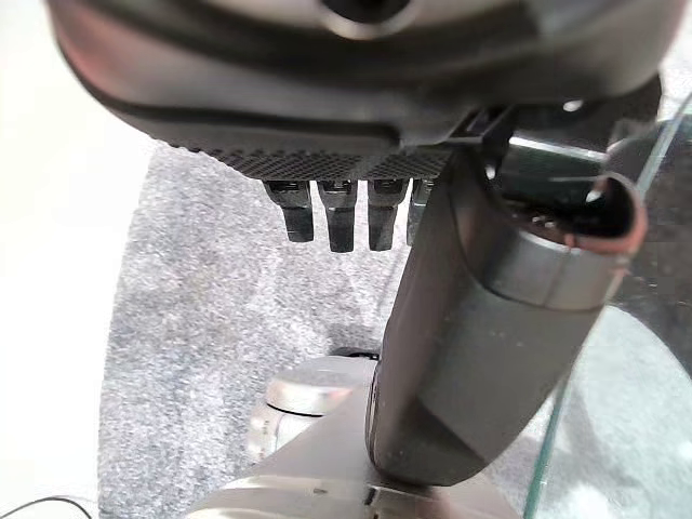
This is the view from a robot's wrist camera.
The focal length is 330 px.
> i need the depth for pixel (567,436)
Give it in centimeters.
49.8
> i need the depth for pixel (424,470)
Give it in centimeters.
9.0
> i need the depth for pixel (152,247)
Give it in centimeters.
57.9
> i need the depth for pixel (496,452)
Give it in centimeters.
7.7
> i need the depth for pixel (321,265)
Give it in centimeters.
56.1
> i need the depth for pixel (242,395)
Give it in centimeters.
52.8
